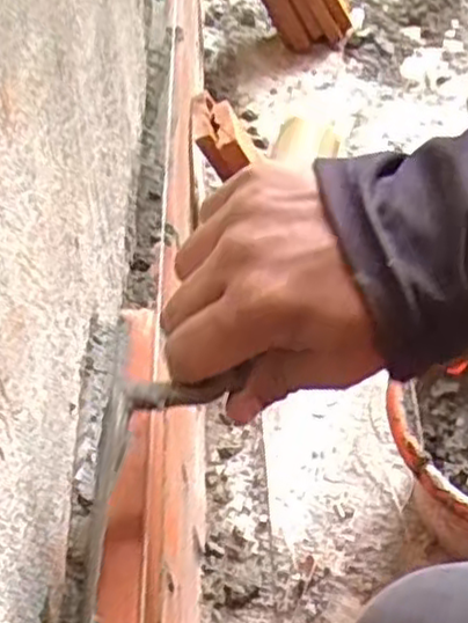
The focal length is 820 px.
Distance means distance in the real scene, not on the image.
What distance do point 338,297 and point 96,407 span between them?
0.145 m

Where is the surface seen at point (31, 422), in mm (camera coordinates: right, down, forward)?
(-73, 41, 305)

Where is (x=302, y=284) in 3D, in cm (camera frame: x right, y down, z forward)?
(2.7, -1.0, 31.4)

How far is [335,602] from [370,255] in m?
0.440

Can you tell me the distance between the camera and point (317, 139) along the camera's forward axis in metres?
0.380

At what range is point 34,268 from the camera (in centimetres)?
32.6

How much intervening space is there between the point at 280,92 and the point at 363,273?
0.867 metres

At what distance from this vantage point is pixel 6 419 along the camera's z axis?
0.905 feet

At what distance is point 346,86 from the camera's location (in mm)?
1142

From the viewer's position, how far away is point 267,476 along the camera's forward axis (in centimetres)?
76.0

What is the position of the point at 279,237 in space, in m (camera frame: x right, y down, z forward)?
(0.018, -0.027, 0.324)

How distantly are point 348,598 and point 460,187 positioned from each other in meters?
0.449

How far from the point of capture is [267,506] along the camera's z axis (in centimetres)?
74.1

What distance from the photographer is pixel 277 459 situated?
30.19 inches

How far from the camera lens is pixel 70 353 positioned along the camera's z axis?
0.377m

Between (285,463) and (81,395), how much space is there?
40.3 centimetres

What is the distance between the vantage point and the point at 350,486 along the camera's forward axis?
29.28 inches
